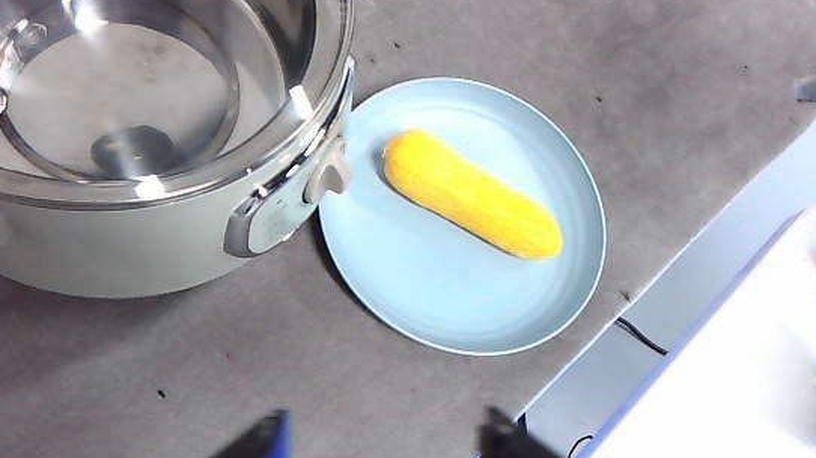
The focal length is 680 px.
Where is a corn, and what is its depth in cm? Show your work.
Position in the image: (425, 170)
Edges: (387, 144), (555, 253)
Apparent size = √((555 − 387)² + (253 − 144)²) = 200 px
True size ≈ 13.3 cm
Distance = focal length × true size ÷ apparent size = 680 × 13.3 ÷ 200 = 45.2 cm
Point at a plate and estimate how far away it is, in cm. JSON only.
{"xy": [441, 285], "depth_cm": 44.8}
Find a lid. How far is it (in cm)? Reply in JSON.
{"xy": [60, 92], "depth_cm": 38.0}
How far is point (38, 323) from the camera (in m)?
0.389
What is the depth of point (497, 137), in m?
0.491
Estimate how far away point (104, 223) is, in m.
0.292
